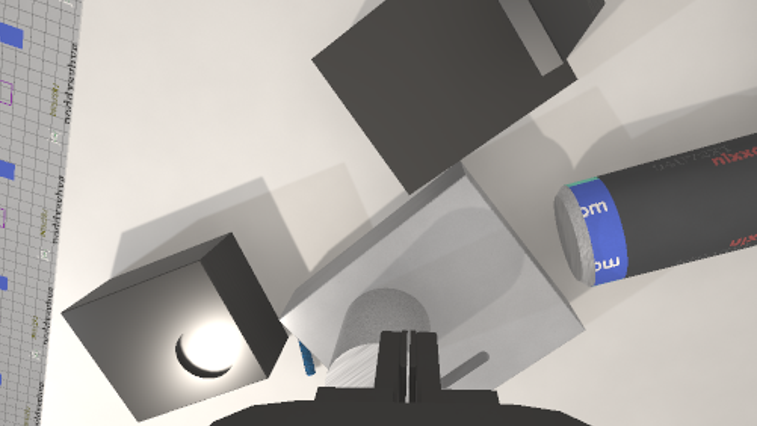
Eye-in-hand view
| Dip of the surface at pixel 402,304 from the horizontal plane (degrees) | 90 deg |
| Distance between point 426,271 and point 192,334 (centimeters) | 13 centimetres |
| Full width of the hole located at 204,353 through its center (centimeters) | 3 centimetres |
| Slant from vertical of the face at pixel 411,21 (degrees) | 90 deg |
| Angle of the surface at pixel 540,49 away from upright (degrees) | 60 deg |
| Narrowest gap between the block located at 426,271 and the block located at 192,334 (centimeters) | 2 centimetres |
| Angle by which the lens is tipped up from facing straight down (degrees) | 16 deg |
